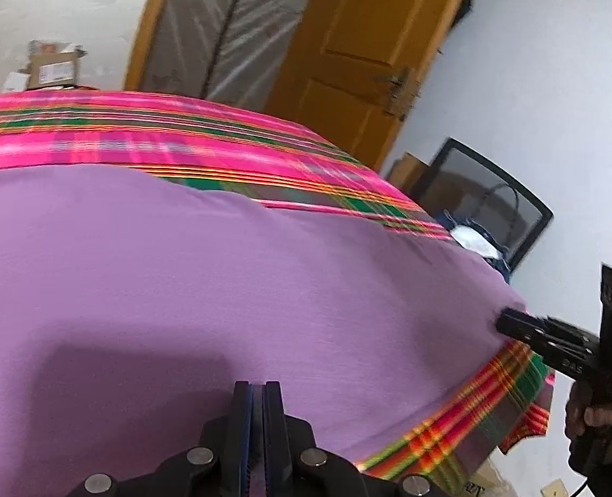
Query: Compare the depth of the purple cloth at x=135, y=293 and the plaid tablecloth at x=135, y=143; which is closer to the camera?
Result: Of the purple cloth at x=135, y=293 and the plaid tablecloth at x=135, y=143, the camera is closer to the purple cloth.
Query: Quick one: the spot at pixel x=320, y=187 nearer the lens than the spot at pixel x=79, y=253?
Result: No
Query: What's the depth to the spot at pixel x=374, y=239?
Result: From the lens, the spot at pixel x=374, y=239 is about 29.0cm away.
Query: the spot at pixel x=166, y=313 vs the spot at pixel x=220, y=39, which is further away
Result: As for the spot at pixel x=166, y=313 and the spot at pixel x=220, y=39, the farther away is the spot at pixel x=220, y=39.
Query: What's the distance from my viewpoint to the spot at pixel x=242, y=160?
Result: Measured from the camera, the spot at pixel x=242, y=160 is 37.6cm away.
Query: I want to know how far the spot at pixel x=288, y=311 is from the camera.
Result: The camera is separated from the spot at pixel x=288, y=311 by 16.9cm.
